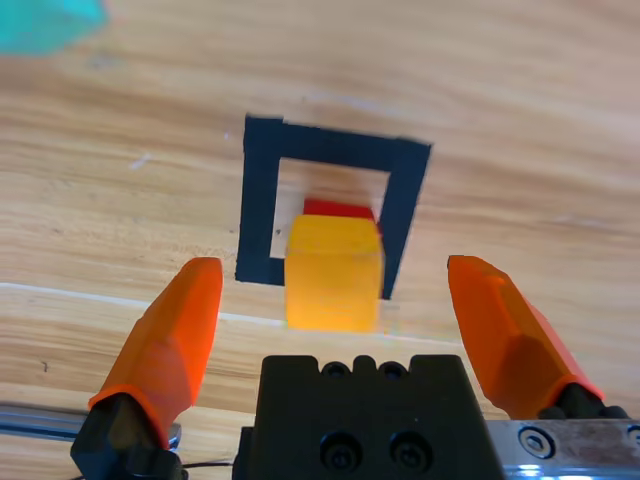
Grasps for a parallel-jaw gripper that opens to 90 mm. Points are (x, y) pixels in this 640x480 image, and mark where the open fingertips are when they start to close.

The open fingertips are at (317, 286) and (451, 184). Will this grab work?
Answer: No

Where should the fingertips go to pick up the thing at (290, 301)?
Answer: [[268, 260], [396, 263]]

